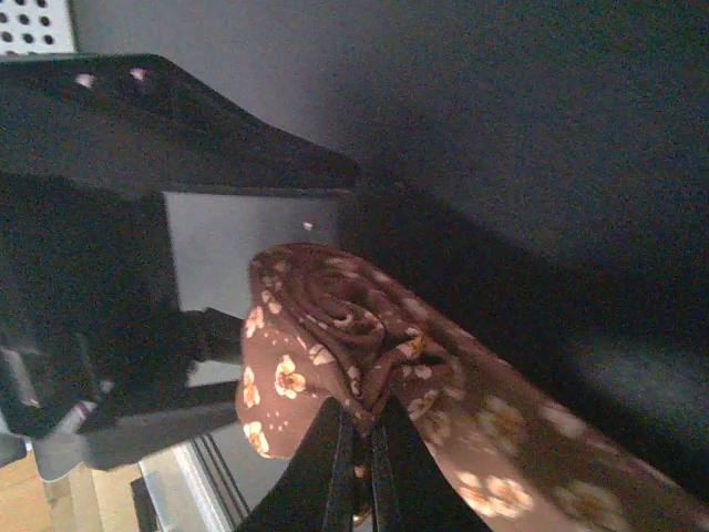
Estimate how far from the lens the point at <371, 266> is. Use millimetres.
118 millimetres
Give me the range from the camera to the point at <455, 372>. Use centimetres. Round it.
10 centimetres
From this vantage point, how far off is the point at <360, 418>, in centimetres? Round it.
8 centimetres
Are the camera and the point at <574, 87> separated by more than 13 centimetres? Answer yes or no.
No
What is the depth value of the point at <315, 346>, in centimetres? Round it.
9 centimetres
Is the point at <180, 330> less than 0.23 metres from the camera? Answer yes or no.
Yes
